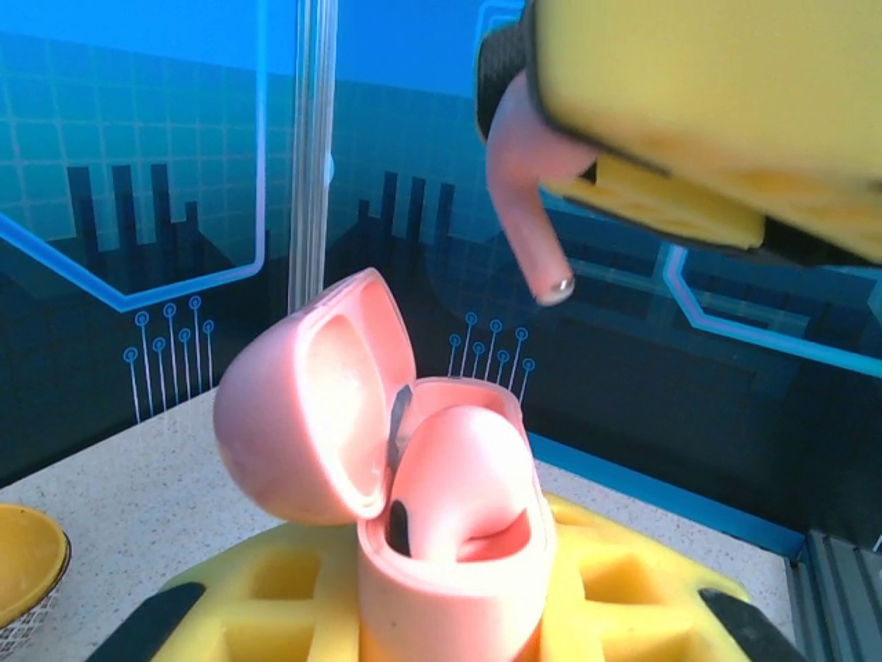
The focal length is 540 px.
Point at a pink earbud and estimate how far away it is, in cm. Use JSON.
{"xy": [463, 479], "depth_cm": 5.3}
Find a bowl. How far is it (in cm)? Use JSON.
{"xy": [35, 545], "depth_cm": 39.4}
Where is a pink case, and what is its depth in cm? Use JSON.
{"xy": [305, 399], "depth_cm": 4.9}
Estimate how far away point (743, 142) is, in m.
0.053
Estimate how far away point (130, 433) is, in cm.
61.2
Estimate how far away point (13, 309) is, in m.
0.488
